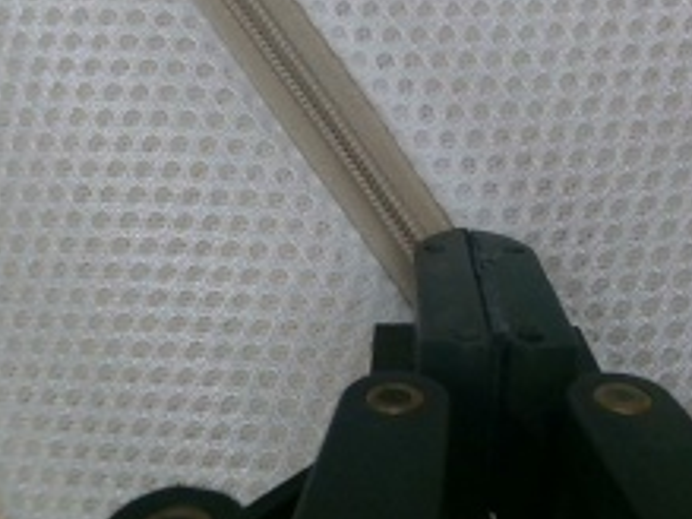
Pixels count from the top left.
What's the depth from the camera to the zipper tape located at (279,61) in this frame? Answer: 12.2 centimeters
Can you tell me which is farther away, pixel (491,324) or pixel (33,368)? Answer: pixel (33,368)
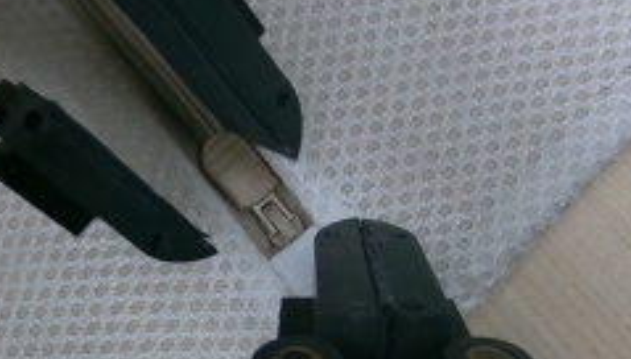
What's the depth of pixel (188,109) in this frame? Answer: 12.9 centimeters
